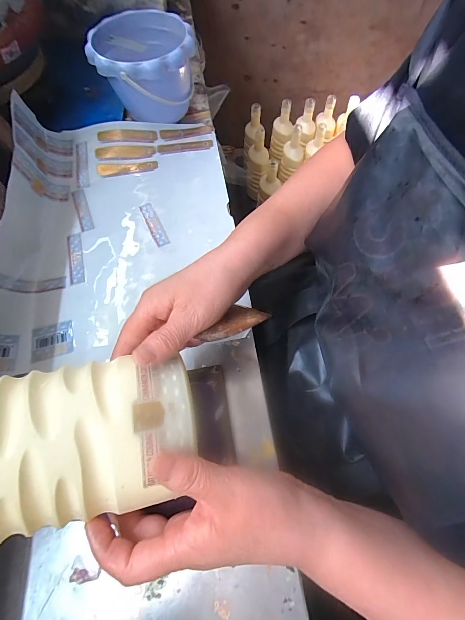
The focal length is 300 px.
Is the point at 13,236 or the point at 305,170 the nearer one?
the point at 305,170

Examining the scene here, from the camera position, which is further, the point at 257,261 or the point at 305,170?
the point at 305,170

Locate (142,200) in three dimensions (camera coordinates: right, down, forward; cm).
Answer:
(-13.6, -16.8, 46.0)

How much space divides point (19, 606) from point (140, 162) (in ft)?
1.76

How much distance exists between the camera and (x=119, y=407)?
21.4 cm

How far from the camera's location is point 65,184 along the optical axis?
470 millimetres

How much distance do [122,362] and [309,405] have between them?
0.17m

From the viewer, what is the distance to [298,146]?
0.94 m

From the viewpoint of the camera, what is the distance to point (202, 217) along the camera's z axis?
44.2 cm

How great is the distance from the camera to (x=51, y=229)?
0.44 meters

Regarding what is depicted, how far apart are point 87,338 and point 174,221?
19.3 centimetres

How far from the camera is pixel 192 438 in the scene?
21.9 cm

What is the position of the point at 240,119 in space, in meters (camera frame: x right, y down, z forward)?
(0.040, -0.879, 1.340)

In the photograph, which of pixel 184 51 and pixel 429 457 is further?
pixel 184 51

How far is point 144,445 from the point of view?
0.21 m

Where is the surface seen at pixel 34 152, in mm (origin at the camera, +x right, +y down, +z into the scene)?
(-287, -231, 446)

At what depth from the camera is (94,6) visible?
0.56 meters

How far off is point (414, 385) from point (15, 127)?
55.1 cm

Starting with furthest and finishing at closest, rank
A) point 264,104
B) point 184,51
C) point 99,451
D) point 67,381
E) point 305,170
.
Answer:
point 264,104, point 184,51, point 305,170, point 67,381, point 99,451

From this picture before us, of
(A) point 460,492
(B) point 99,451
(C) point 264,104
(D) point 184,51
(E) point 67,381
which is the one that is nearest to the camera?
(A) point 460,492

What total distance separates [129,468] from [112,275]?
0.27 metres

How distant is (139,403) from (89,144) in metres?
0.45

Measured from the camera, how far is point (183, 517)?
22.0 cm
